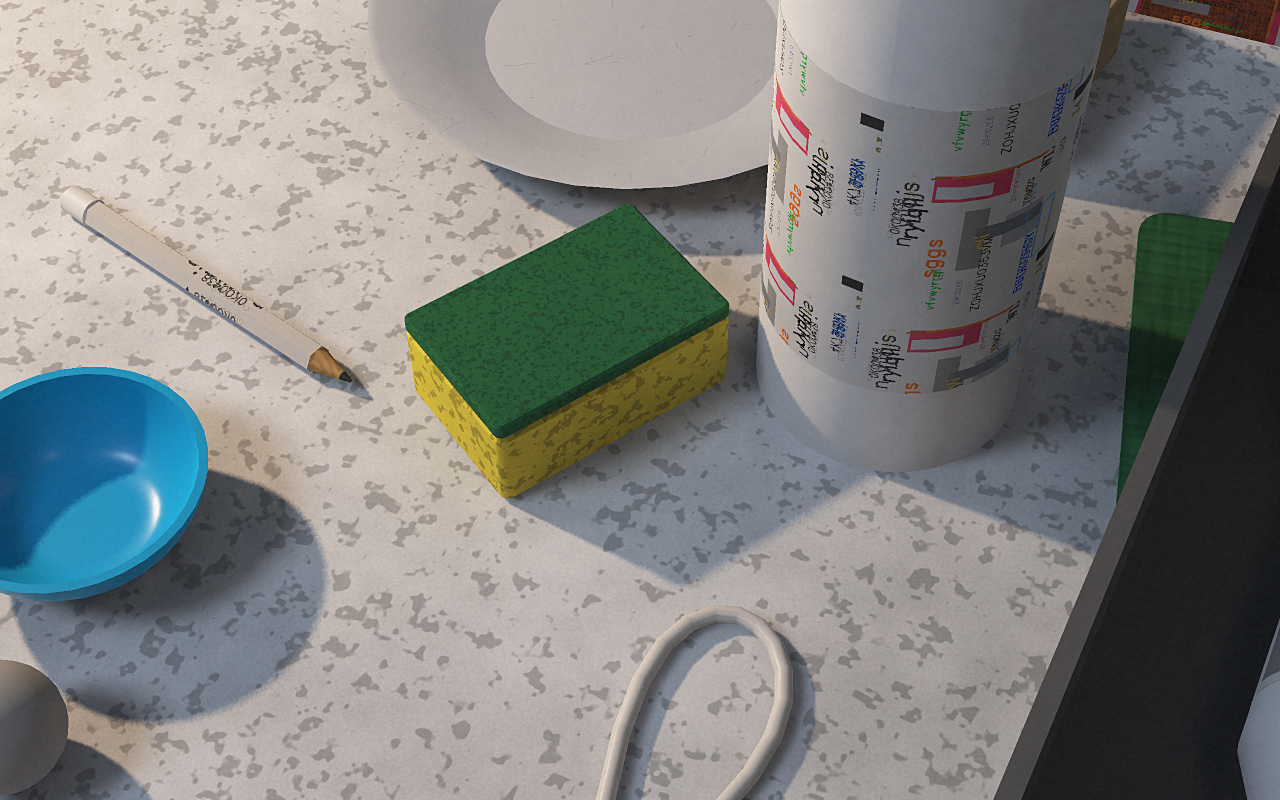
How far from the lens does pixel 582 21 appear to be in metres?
0.730

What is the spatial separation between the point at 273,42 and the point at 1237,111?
1.228 ft

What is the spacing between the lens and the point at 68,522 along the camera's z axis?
0.579 metres

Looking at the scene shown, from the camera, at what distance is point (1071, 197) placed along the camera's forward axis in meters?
0.673

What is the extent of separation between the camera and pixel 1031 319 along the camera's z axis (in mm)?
571

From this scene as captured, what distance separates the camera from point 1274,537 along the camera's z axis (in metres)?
0.572

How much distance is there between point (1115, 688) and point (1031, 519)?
0.066 metres

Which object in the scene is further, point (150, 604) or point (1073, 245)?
point (1073, 245)

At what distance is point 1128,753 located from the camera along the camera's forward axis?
0.526 m

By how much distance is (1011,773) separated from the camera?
1.452 ft

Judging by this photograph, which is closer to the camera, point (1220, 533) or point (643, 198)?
point (1220, 533)

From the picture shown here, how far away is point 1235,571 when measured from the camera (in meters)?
0.564

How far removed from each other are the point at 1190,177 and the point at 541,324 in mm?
259

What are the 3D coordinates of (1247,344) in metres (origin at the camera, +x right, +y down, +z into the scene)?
(0.205, -0.019, 0.622)

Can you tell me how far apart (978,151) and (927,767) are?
6.93 inches

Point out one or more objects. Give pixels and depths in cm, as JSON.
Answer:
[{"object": "pencil", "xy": [201, 283], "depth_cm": 63.5}, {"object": "sponge", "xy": [568, 348], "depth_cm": 57.8}]

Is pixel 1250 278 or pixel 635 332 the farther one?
pixel 1250 278

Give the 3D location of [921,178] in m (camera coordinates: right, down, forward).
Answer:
(0.075, -0.059, 0.494)
